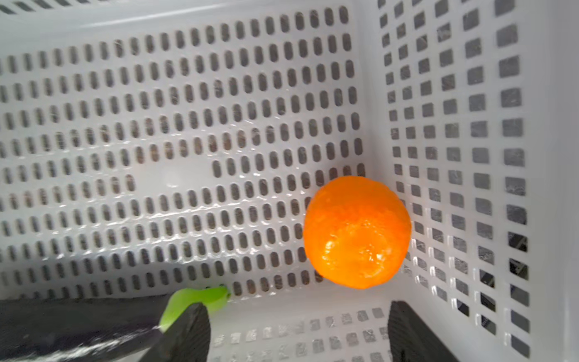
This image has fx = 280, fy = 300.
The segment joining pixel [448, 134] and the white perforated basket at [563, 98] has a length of 5 centimetres.
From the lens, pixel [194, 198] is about 20 centimetres away.
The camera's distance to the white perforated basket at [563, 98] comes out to 9 centimetres.
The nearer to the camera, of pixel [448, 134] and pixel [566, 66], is pixel [566, 66].
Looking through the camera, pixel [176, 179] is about 19 centimetres away.
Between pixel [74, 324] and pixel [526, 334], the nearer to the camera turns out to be pixel [526, 334].
